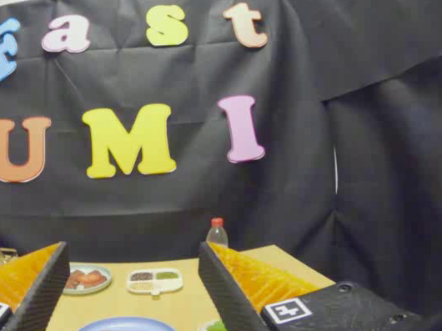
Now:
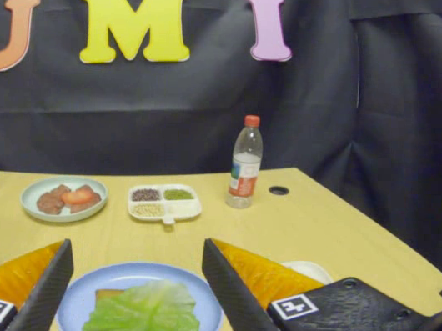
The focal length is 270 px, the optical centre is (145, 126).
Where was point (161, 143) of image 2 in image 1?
[158, 238]
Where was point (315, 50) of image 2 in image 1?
[290, 138]
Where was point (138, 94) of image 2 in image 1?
[136, 201]
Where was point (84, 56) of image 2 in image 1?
[90, 172]
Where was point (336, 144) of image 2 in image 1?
[317, 217]
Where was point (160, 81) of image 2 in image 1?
[153, 189]
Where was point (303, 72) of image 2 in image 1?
[280, 161]
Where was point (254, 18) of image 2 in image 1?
[229, 126]
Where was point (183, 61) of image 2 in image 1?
[171, 172]
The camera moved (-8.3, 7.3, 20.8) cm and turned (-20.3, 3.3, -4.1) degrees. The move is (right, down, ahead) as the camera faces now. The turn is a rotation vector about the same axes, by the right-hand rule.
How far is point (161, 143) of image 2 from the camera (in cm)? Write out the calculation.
In image 1: (158, 238)
Lens distortion: too large to triangulate
Depth ~ 88.8 cm
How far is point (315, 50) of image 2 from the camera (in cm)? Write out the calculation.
In image 1: (290, 138)
Lens distortion: too large to triangulate
Depth ~ 83.6 cm
